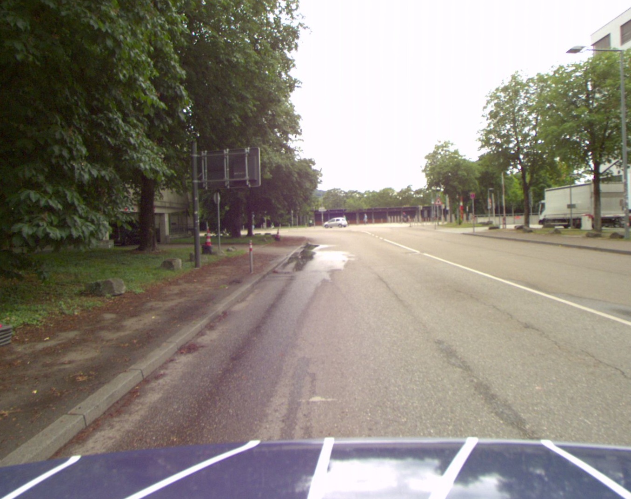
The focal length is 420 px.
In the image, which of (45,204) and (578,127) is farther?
(578,127)

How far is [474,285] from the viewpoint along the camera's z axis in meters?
10.2

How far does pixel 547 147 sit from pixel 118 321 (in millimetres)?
25830

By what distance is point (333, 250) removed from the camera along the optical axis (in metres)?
23.9

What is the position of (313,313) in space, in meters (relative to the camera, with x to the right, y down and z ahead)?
(-0.01, 1.17, 7.99)

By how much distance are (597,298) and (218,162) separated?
1152 cm

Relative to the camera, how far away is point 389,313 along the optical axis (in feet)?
24.9

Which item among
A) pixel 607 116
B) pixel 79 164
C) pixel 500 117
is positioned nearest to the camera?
pixel 79 164

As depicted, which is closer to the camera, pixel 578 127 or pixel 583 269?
pixel 583 269

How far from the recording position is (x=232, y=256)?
1925 cm

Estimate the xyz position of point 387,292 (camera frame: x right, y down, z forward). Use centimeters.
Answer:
(170, 98, 989)

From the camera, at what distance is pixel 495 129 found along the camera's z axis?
2815 centimetres

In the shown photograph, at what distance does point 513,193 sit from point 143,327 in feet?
218

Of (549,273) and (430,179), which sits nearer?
(549,273)

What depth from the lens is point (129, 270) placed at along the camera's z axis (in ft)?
43.5

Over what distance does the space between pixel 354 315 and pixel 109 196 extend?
5.39m

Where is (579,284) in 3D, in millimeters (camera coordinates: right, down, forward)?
(6104, 788, 9588)

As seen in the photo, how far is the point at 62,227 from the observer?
704cm

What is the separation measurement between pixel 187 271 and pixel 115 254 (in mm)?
5403

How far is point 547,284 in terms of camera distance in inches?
382

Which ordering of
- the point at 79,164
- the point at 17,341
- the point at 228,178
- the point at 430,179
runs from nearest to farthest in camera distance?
the point at 17,341, the point at 79,164, the point at 228,178, the point at 430,179

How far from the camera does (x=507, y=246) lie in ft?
66.7

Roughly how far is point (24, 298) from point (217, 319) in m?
4.22
